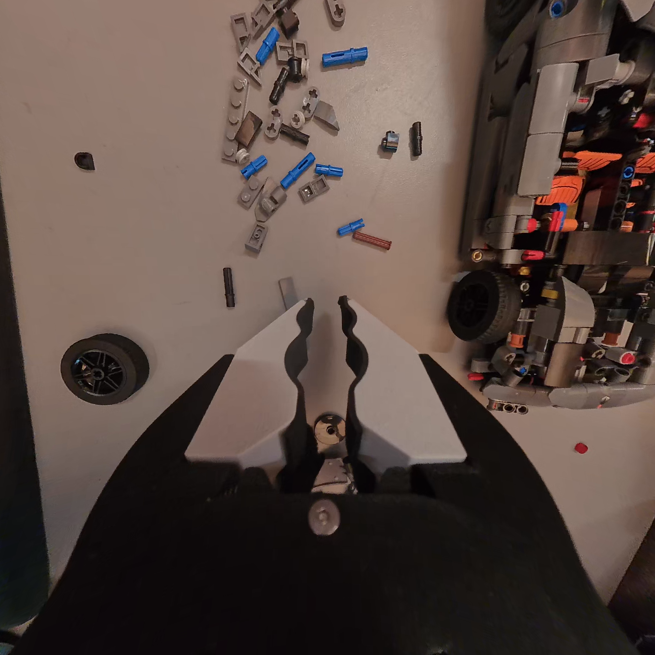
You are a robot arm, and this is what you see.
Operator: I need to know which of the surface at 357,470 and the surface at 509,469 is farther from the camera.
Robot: The surface at 357,470.
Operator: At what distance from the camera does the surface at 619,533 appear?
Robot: About 24.4 cm.
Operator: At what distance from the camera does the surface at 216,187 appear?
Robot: About 15.8 cm.
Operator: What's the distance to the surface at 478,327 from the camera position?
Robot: About 15.3 cm.
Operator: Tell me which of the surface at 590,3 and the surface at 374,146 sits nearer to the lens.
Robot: The surface at 590,3.
